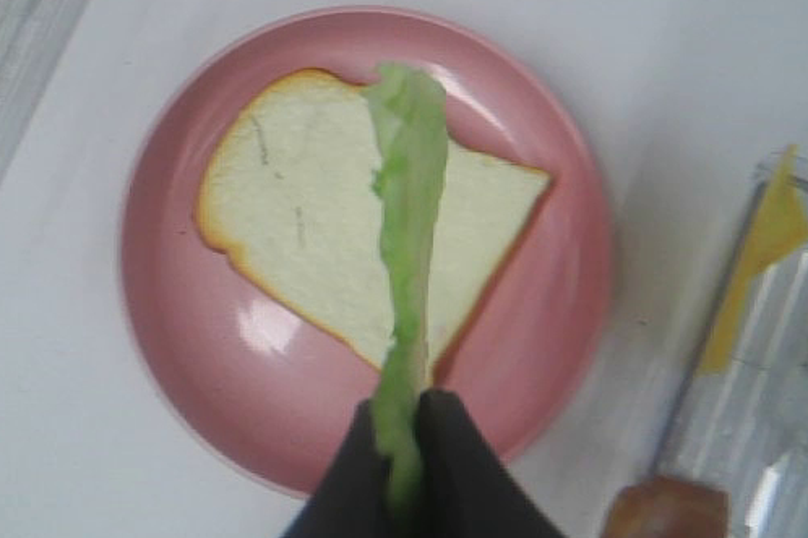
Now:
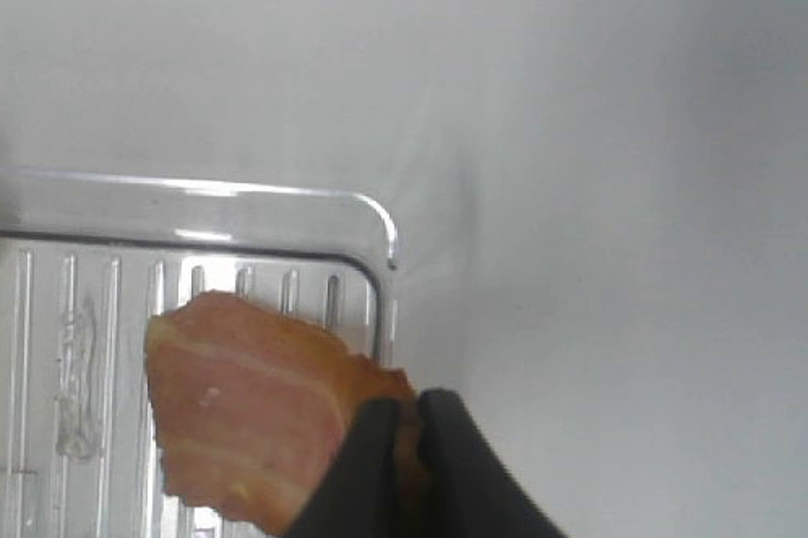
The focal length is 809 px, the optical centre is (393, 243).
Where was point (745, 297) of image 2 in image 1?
out of view
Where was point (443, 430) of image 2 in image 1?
on the gripper
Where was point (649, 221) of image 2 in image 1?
out of view
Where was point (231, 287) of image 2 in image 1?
out of view
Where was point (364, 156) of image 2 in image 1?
out of view
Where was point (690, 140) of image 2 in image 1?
out of view
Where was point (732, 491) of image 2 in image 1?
out of view
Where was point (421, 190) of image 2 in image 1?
out of view
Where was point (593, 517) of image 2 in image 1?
out of view
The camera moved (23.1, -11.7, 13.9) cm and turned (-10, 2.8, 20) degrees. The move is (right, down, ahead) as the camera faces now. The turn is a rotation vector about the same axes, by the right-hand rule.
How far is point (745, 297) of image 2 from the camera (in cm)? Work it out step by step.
In image 1: out of view, so can't triangulate
Depth by eye ≈ 18.9 cm
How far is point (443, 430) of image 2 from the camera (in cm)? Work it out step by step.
In image 1: it moves with the camera, so can't triangulate
Depth by eye ≈ 10.3 cm
